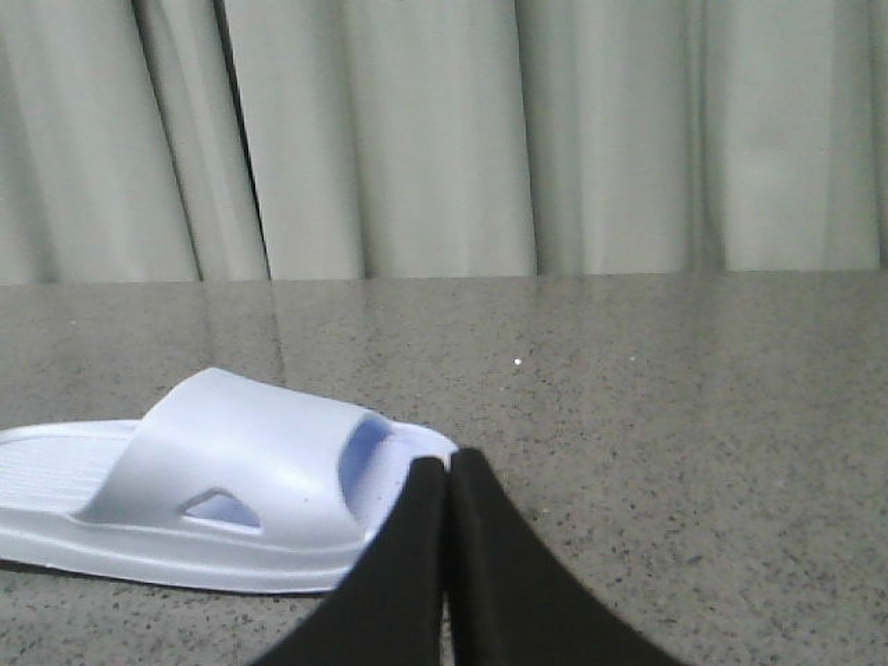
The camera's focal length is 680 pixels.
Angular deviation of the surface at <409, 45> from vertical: 3 deg
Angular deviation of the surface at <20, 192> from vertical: 3 deg
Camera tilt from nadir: 70 deg
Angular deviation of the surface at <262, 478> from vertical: 55 deg
